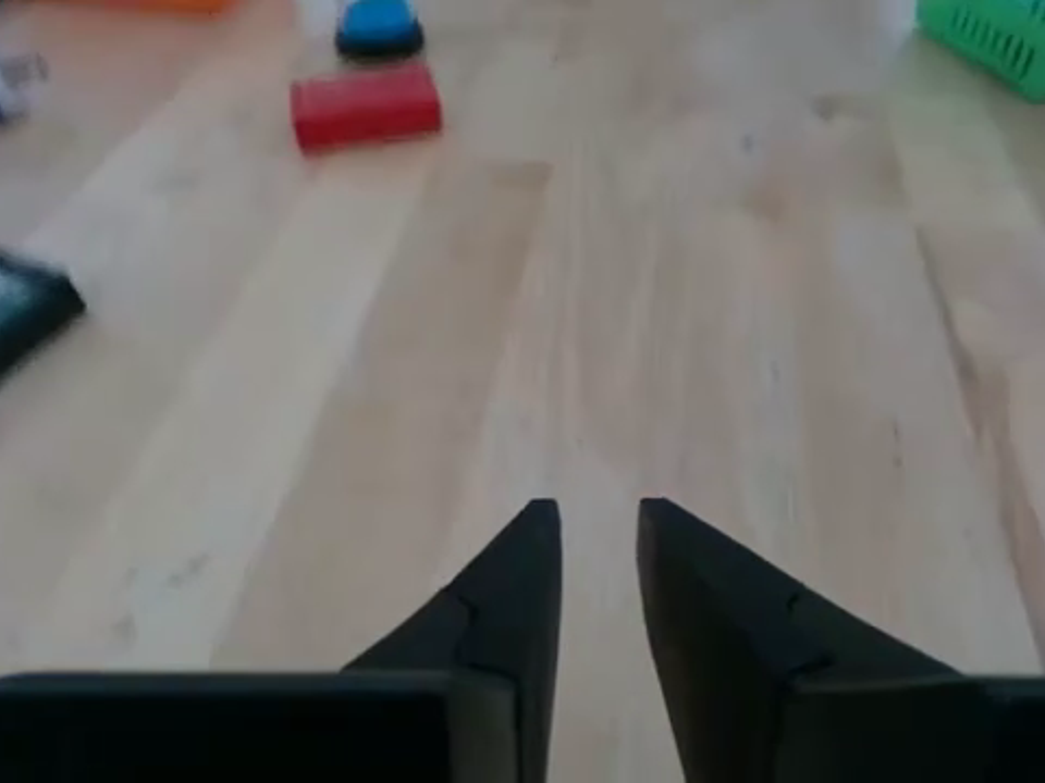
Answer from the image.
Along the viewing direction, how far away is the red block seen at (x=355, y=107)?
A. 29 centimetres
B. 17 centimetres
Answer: A.
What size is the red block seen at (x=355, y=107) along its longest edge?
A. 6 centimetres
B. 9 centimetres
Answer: A.
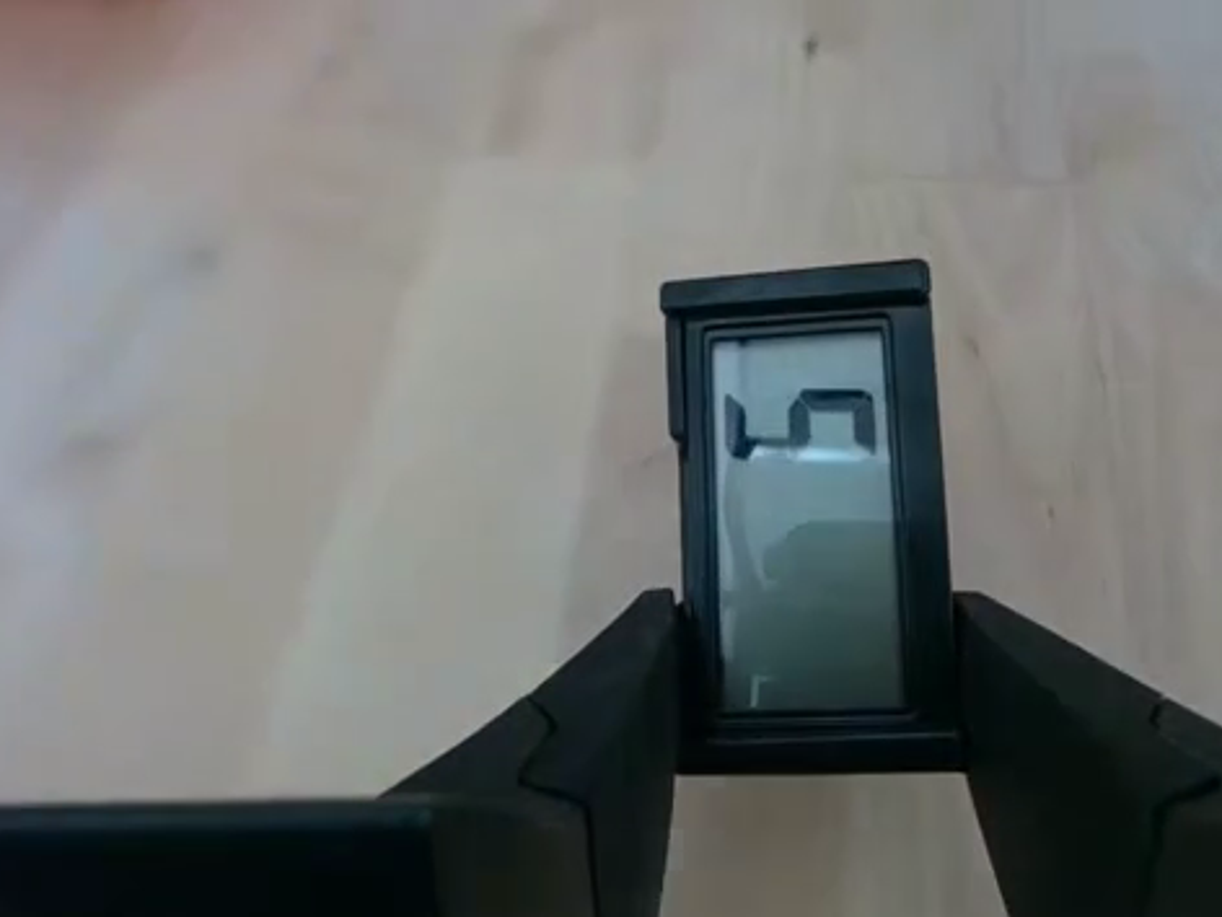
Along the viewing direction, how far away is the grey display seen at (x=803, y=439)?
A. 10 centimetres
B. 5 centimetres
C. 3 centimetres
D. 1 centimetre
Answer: A.
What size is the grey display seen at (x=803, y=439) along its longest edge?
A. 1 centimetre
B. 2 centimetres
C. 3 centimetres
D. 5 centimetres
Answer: D.
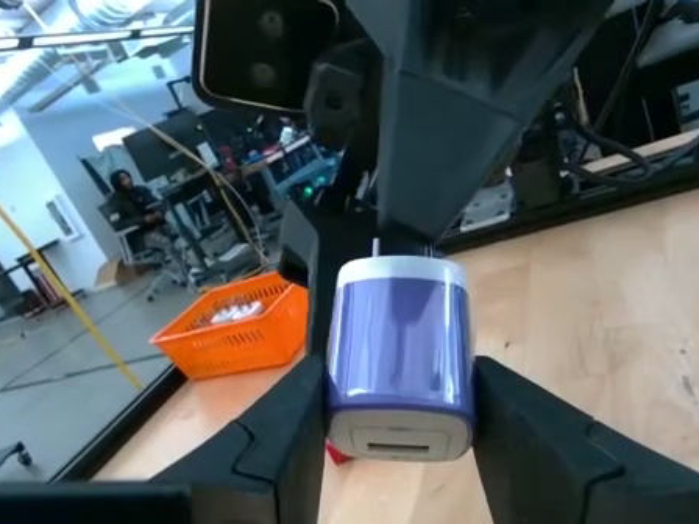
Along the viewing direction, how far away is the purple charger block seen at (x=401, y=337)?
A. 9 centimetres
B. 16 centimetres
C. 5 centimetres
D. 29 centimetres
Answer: A.
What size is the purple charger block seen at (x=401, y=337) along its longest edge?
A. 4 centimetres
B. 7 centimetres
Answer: A.
